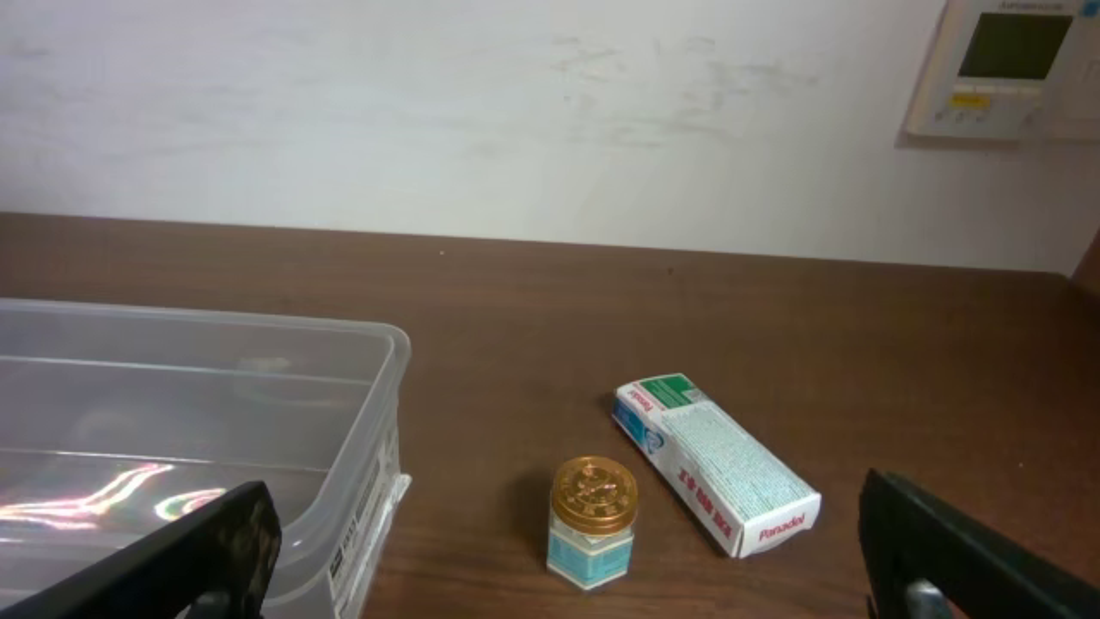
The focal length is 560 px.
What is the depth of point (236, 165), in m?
0.597
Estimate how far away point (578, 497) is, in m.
0.247
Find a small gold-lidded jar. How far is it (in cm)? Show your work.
Pixel: (593, 496)
Edge pixels: (551, 520), (631, 524)
Size in the image = sqrt((631 - 551)**2 + (524 - 520)**2) = 80 px
Real size ~ 3.6 cm
Depth = focal length * real size / size in the image = 560 * 3.6 / 80 = 25.2 cm
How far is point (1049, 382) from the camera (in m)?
0.436
